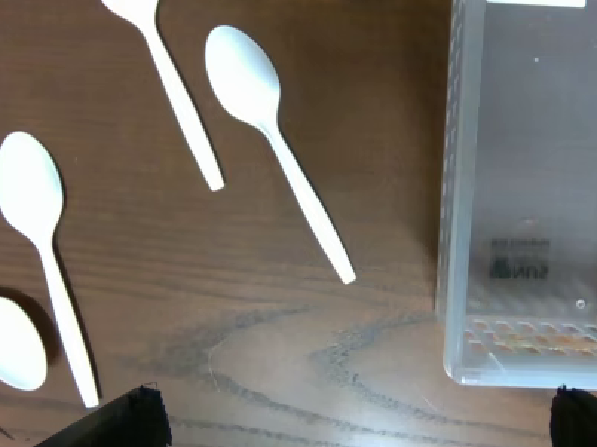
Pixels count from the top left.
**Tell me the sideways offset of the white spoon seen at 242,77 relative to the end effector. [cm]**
6.5 centimetres left.

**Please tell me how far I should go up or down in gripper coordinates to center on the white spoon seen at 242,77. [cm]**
3.5 centimetres up.

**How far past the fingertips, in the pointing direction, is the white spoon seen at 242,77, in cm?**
Approximately 22.5 centimetres.

